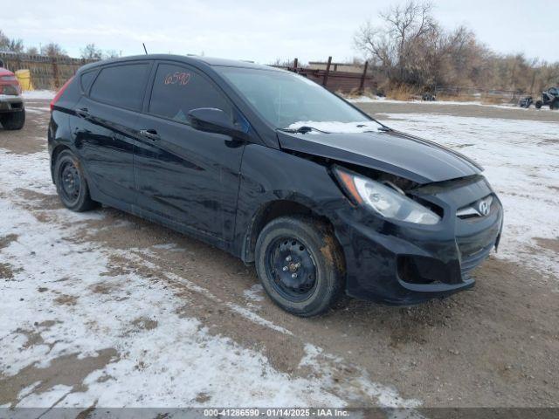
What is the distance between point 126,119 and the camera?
3918 mm

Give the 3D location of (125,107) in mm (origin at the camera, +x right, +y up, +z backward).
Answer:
(-1417, 935, -3996)

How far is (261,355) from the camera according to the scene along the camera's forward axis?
2.53m

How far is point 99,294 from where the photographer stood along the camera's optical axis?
311 cm

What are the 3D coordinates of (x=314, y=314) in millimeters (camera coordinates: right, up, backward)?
(233, -694, -2867)

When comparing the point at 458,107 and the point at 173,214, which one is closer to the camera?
the point at 173,214

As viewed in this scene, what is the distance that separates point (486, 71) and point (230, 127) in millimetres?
56937

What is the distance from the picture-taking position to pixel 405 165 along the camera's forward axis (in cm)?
271

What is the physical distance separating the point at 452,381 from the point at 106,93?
152 inches

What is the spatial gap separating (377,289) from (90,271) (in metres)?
2.27

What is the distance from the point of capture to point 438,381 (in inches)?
94.5

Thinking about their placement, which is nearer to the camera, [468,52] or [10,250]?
[10,250]

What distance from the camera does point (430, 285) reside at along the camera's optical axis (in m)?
2.58

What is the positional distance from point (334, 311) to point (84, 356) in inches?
63.3

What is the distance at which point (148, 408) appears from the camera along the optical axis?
2104mm

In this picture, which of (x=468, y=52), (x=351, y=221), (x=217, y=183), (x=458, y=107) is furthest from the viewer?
(x=468, y=52)

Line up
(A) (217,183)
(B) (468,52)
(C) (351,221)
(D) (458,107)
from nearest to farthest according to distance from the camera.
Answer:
(C) (351,221), (A) (217,183), (D) (458,107), (B) (468,52)

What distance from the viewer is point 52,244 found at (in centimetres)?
390

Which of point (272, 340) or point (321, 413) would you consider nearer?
point (321, 413)

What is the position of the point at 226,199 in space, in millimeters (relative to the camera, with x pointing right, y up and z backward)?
(-389, 74, -3197)

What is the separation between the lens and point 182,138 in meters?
3.45

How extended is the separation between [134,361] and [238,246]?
3.64 feet

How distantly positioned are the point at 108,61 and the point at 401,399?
4089mm
